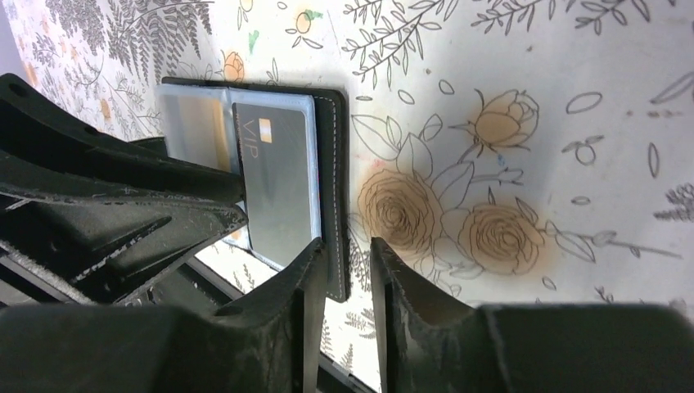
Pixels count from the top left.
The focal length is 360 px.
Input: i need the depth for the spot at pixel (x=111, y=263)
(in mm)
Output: 171 mm
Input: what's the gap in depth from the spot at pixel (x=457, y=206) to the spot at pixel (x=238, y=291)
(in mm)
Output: 138 mm
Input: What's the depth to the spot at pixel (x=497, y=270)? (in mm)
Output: 124 mm
